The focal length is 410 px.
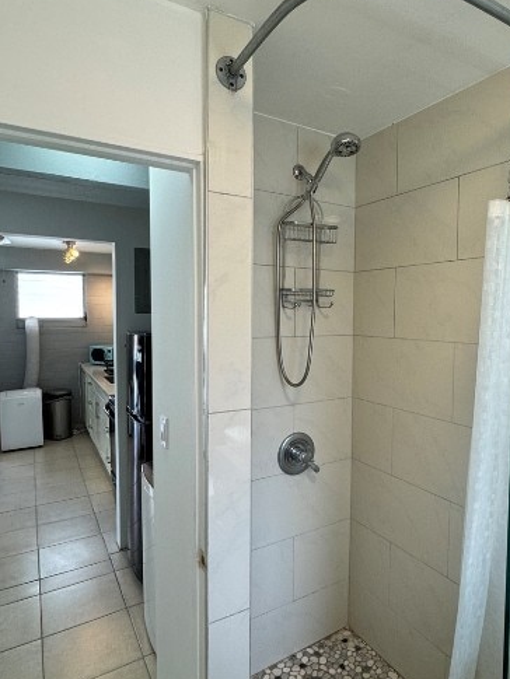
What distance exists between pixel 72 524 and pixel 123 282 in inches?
78.7

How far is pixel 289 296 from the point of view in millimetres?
1843

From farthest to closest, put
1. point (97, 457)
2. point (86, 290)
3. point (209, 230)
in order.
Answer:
1. point (86, 290)
2. point (97, 457)
3. point (209, 230)

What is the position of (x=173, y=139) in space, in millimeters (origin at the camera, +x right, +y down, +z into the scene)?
(-217, -555, 1171)

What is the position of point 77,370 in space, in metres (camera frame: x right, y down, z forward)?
(-2.51, 0.45, 6.32)

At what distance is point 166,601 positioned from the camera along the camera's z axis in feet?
5.41

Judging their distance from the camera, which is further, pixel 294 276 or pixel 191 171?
pixel 294 276

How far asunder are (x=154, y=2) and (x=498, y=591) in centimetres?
197

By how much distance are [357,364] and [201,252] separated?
3.60ft

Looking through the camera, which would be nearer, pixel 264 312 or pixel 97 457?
pixel 264 312

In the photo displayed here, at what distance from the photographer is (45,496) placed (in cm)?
406

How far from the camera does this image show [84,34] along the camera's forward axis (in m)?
1.08

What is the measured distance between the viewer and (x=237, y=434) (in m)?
1.29

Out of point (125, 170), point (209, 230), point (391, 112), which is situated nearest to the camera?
point (209, 230)

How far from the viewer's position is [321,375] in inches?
77.3

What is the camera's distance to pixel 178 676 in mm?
1518

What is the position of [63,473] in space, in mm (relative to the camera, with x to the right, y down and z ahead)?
(-1969, 1420, 4615)

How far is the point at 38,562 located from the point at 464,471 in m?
2.89

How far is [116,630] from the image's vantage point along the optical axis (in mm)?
2333

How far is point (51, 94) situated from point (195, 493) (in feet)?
3.77

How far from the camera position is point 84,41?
42.6 inches

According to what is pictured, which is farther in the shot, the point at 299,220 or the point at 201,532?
the point at 299,220

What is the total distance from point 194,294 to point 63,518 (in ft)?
10.3
